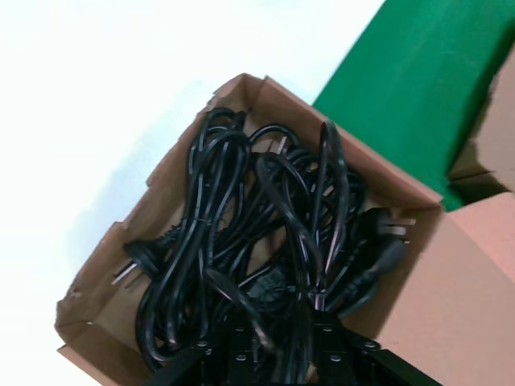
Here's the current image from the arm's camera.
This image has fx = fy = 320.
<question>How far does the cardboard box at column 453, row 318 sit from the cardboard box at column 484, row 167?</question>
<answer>approx 5.3 inches</answer>
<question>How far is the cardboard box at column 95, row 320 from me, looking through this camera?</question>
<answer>Approximately 9.6 inches.</answer>
